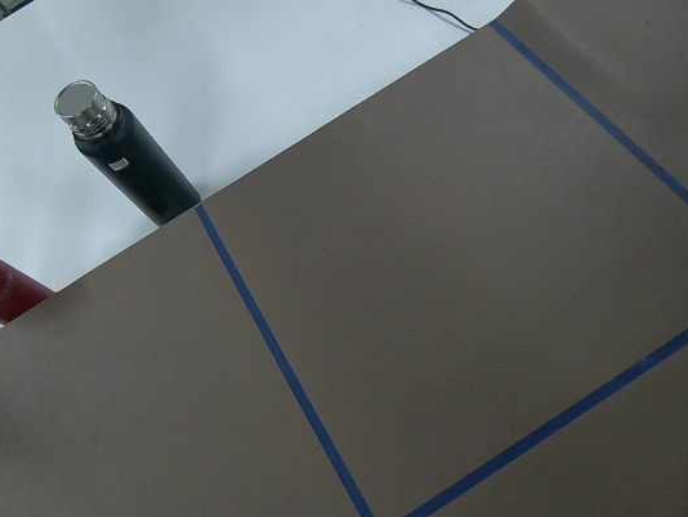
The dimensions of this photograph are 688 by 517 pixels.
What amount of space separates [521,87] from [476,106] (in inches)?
2.05

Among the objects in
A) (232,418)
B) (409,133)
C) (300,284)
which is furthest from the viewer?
(409,133)

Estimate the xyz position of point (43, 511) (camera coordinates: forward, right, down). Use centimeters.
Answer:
(56.0, -28.5, 23.9)

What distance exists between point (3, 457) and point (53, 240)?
1.107 feet

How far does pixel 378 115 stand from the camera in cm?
67.7

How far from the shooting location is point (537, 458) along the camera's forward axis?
48.9cm

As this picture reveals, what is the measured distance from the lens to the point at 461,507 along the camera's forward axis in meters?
0.485

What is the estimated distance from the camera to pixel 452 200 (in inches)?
24.03

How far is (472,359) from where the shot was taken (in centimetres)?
53.6

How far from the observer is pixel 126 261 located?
66.5 centimetres

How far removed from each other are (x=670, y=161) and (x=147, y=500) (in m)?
0.586

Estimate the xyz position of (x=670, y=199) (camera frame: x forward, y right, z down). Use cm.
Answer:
(56.1, 30.5, -5.5)

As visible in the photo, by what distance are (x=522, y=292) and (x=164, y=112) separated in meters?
0.608

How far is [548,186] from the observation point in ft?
1.948

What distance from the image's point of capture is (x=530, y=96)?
0.644m

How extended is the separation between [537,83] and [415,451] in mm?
408

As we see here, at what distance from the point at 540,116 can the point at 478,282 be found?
0.199m

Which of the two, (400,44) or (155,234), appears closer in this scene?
(155,234)

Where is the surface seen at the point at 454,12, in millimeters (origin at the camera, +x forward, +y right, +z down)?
(859, 156, -349)

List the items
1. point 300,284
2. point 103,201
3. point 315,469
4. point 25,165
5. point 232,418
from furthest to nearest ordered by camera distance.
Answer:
point 25,165
point 103,201
point 300,284
point 232,418
point 315,469

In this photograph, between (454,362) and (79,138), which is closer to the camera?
(454,362)

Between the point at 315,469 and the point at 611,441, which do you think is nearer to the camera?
the point at 611,441

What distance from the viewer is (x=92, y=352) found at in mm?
624
